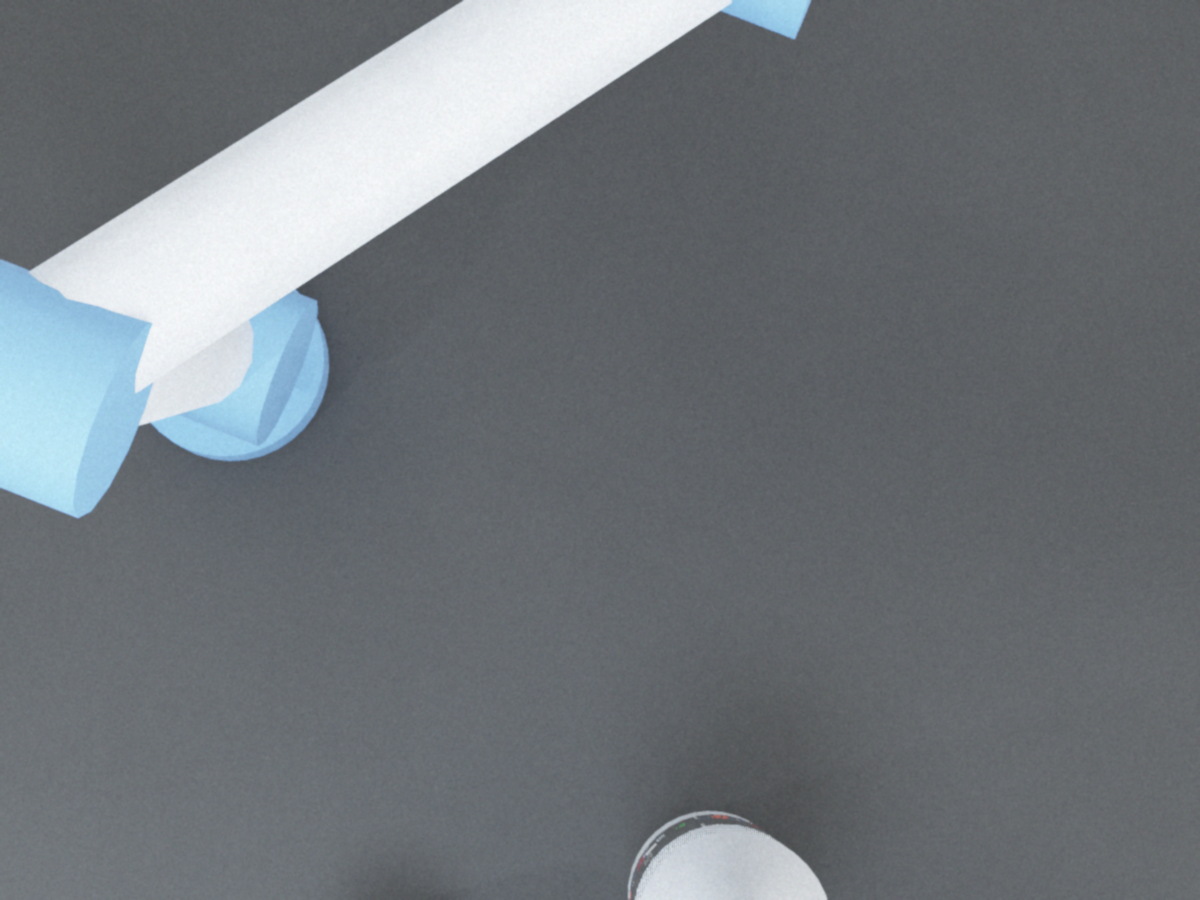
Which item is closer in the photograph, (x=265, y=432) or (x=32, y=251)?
(x=265, y=432)

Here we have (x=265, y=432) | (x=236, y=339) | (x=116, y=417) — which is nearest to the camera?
(x=116, y=417)

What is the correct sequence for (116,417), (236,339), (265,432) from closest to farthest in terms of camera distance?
(116,417) → (236,339) → (265,432)

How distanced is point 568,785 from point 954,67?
448mm

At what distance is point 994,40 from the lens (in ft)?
4.714

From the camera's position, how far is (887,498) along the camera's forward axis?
1412 mm

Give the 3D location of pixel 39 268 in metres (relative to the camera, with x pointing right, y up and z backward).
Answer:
(-0.212, 0.069, -0.981)

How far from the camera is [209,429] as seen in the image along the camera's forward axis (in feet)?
4.523

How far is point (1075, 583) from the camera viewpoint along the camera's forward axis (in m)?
1.408

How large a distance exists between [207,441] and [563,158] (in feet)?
0.820

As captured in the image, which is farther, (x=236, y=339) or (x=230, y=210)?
(x=236, y=339)

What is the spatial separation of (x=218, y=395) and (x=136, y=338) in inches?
11.75

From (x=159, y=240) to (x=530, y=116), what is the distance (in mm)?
165

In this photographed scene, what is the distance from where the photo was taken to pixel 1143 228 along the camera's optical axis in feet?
4.682

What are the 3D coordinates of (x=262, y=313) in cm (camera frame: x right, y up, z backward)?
(-16.8, 6.8, -129.3)

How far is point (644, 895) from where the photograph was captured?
115.9cm

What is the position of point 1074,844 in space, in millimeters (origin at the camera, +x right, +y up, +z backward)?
(255, -212, -1394)

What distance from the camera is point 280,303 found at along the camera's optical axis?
1301 millimetres

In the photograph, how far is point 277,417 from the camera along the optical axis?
1347mm

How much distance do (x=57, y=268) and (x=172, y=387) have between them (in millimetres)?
154

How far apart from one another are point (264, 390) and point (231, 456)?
0.358 feet

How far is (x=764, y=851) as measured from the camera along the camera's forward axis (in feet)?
3.780
